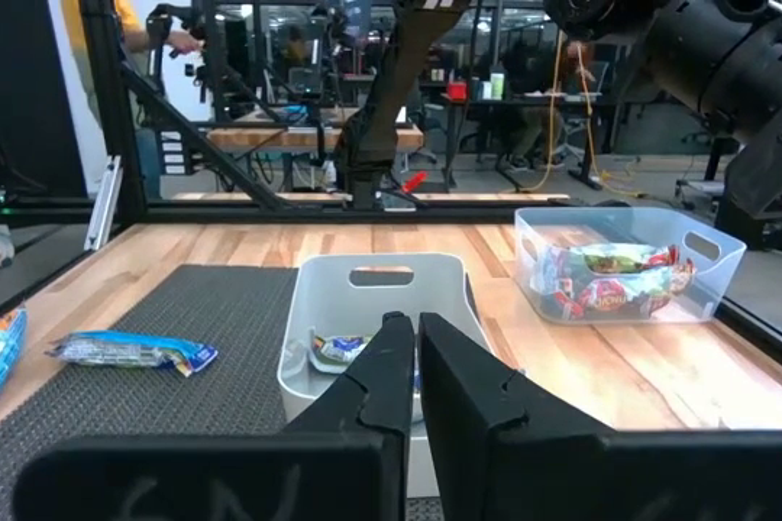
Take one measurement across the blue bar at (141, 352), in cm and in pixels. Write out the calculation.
Actual span ≈ 13.3 cm
Edges: (55, 342), (213, 361)
Span in pixels = √((213 - 55)² + (361 - 342)²) = 159 px
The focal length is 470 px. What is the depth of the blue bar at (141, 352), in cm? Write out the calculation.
Depth = focal length × actual span / span in pixels = 470 × 13.3 / 159 = 39.3 cm
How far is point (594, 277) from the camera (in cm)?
44.3
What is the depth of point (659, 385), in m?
0.378
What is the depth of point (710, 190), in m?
3.425
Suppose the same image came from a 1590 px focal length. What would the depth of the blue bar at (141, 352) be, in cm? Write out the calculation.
Depth = focal length × actual span / span in pixels = 1590 × 13.3 / 159 = 133.0 cm
